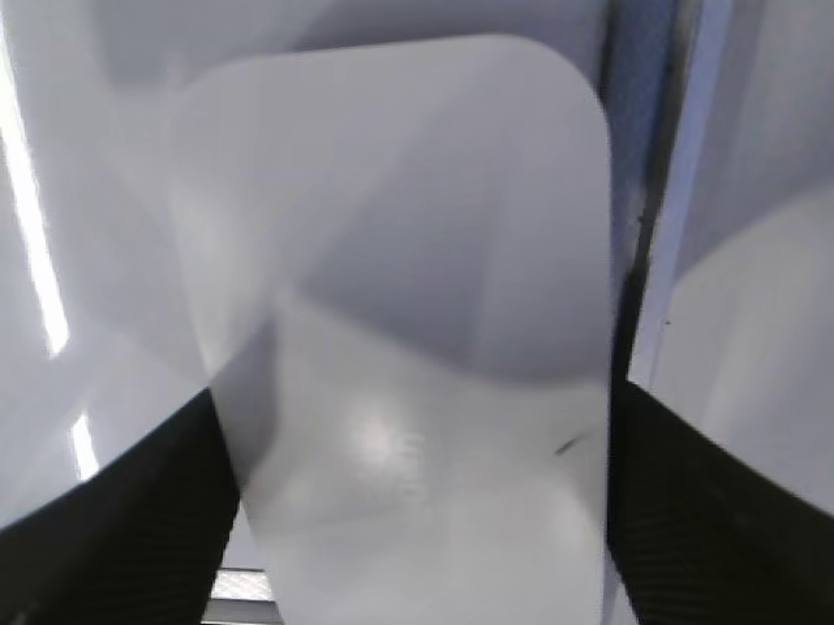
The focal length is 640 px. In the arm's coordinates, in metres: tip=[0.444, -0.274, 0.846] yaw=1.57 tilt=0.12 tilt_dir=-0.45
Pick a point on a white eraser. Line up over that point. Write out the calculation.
White eraser: at (417, 352)
Where the gripper would land: (413, 422)
Offset right in the picture ≈ 0.001 m
Offset up in the picture ≈ 0.022 m
Picture right, in the arm's axes = (cos(yaw), sin(yaw)) = (cos(1.57), sin(1.57)) = (0.001, 1.000)
Picture up, in the arm's axes = (-sin(yaw), cos(yaw)) = (-1.000, 0.001)
Move = offset right · picture right + offset up · picture up = 0.001 · (0.001, 1.000) + 0.022 · (-1.000, 0.001) = (-0.022, 0.001) m
Target = tip + move = (0.444, -0.274) + (-0.022, 0.001) = (0.422, -0.273) m
Distance to move = √((-0.022)² + 0.001²) = 0.022 m
Lined up before the move (within 0.02 m)? 0.022 ≥ 0.02, so no
